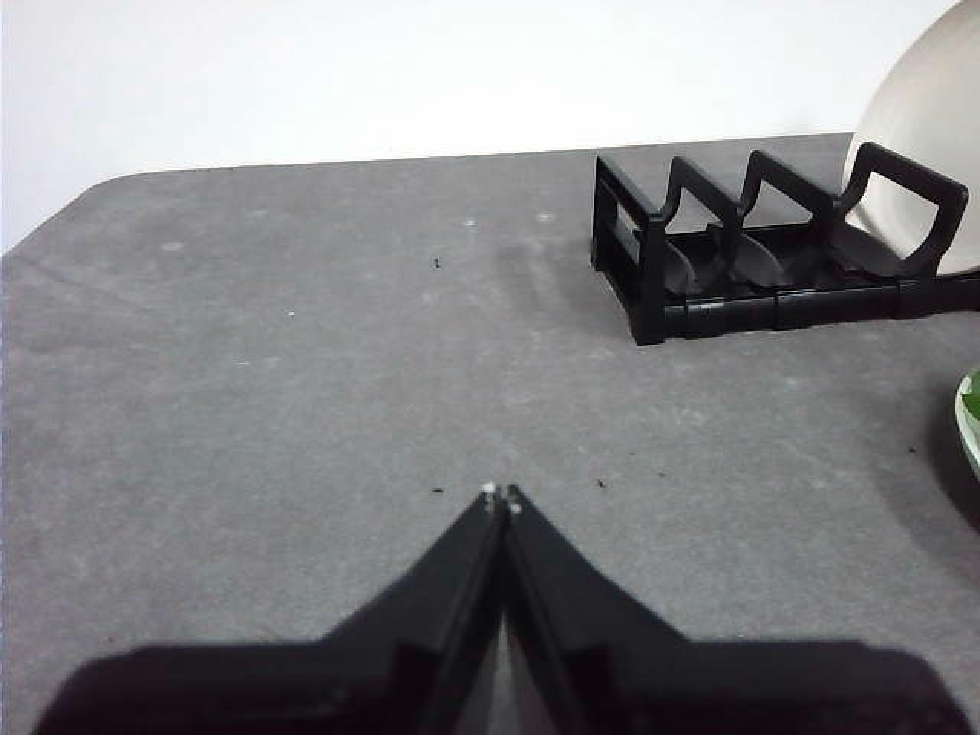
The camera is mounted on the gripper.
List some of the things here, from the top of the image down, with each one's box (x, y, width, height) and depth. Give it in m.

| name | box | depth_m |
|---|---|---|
| white plate | [844, 0, 136, 276] | 0.479 |
| black dish rack | [591, 142, 389, 203] | 0.440 |

